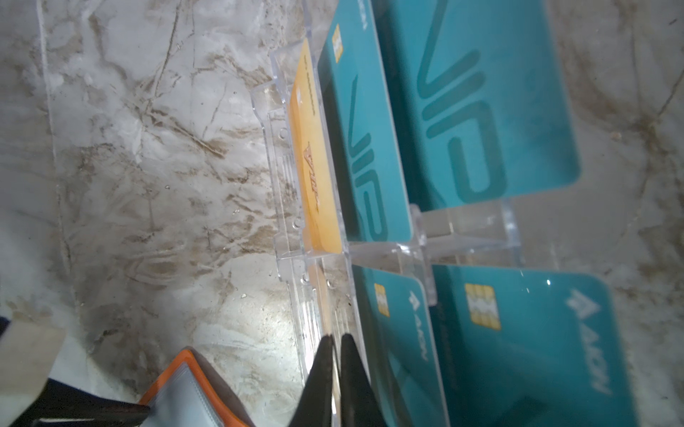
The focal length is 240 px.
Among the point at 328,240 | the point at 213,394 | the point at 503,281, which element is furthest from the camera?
the point at 213,394

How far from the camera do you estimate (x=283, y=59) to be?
0.580 feet

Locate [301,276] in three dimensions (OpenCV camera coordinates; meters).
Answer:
(-0.026, 0.043, 0.171)

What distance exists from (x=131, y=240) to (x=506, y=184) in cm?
25.6

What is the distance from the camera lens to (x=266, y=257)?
17.6 centimetres

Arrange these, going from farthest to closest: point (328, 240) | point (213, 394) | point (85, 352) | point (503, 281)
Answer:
point (85, 352) > point (213, 394) > point (328, 240) > point (503, 281)

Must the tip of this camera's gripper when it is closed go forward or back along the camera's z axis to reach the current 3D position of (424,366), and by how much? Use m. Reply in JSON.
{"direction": "back", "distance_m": 0.023}

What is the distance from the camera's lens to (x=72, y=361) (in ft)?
0.682

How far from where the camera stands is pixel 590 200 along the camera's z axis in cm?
13.9

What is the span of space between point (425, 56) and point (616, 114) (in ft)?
0.491

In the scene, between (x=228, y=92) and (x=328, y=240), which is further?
(x=228, y=92)

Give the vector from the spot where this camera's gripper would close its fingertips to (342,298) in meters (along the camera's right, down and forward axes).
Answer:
(0.004, 0.005, 0.070)

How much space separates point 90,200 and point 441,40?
11.19 inches

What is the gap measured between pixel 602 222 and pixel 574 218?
0.014 meters

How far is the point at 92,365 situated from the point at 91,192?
5.47 inches

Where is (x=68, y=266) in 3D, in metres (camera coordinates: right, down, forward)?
(-0.237, 0.046, 0.211)

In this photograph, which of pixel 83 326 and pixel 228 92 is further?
pixel 83 326

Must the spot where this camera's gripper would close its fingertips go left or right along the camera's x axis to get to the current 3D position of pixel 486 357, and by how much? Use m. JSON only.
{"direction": "right", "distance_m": 0.043}

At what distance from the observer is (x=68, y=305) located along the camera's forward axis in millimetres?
210

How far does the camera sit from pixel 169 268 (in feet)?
0.627

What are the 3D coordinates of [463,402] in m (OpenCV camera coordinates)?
(0.040, 0.057, 0.076)

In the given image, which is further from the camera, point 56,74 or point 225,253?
point 56,74

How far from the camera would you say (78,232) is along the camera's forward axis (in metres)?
0.209

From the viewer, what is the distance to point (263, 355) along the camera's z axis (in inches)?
6.88

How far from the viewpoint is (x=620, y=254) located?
0.136m

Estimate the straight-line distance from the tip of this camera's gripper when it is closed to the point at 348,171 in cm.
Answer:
6.7
